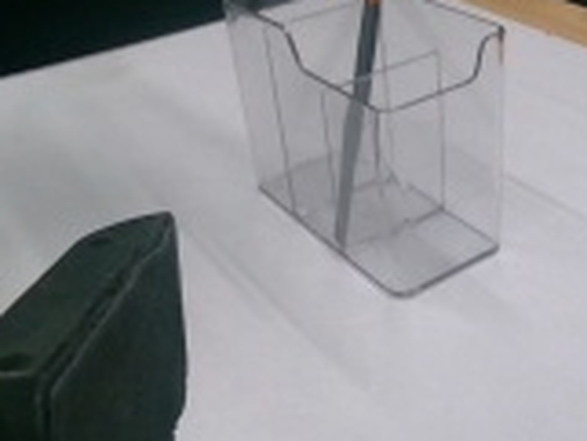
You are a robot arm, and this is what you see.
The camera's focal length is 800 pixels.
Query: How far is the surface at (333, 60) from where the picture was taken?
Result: The camera is 364 millimetres from the surface at (333, 60).
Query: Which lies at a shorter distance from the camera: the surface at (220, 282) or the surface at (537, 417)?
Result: It's the surface at (537, 417).
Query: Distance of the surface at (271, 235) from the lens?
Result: I'd say 379 millimetres.
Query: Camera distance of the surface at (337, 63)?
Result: Somewhere near 365 millimetres.
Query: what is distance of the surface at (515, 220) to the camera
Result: Maybe 362 millimetres.
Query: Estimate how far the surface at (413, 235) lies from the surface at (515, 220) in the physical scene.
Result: Just about 72 millimetres.
